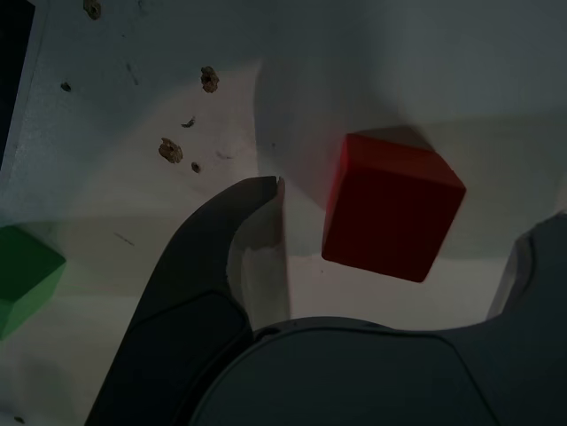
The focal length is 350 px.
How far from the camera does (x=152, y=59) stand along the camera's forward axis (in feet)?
0.48

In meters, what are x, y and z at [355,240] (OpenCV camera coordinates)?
(0.026, 0.009, 0.122)

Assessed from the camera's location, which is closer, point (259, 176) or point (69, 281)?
point (259, 176)

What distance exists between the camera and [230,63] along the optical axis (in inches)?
5.59

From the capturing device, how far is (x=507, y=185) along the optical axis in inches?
5.71

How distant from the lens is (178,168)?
168 mm

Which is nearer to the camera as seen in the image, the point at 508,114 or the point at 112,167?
the point at 508,114

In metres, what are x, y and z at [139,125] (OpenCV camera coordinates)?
(-0.066, -0.041, 0.162)

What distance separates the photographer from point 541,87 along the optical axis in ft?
0.42

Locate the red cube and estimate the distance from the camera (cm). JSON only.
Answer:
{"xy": [391, 208], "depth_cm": 11.5}

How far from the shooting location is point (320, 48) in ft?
0.44

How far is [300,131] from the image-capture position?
150 mm

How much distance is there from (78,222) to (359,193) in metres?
0.16

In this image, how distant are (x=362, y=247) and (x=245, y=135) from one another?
0.237ft

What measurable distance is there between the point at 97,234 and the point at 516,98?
21.2 centimetres

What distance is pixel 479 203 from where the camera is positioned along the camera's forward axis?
15.1 centimetres
